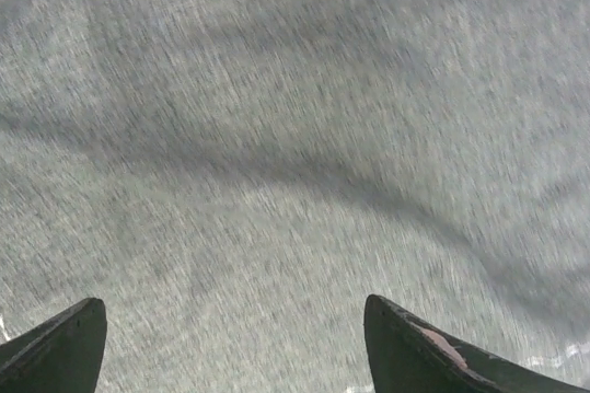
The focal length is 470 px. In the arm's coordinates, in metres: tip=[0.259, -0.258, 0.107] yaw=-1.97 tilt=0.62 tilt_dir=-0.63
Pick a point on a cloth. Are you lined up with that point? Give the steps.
Cloth: at (226, 155)
Going straight down, the gripper lands at: (202, 231)
Gap right in the picture ~ 0.012 m
Gap up in the picture ~ 0.038 m
Picture right, in the arm's axes = (cos(yaw), sin(yaw)) = (cos(-1.97), sin(-1.97)) = (-0.389, -0.921)
Picture up, in the arm's axes = (-sin(yaw), cos(yaw)) = (0.921, -0.389)
Move = gap right * picture right + gap up * picture up = 0.012 * (-0.389, -0.921) + 0.038 * (0.921, -0.389) = (0.030, -0.026) m
New position = tip + move = (0.259, -0.258) + (0.030, -0.026) = (0.289, -0.284) m
Length of the move = sqrt(0.030**2 + (-0.026)**2) = 0.040 m
Lined up (within 0.02 m)? 0.040 >= 0.02, so no
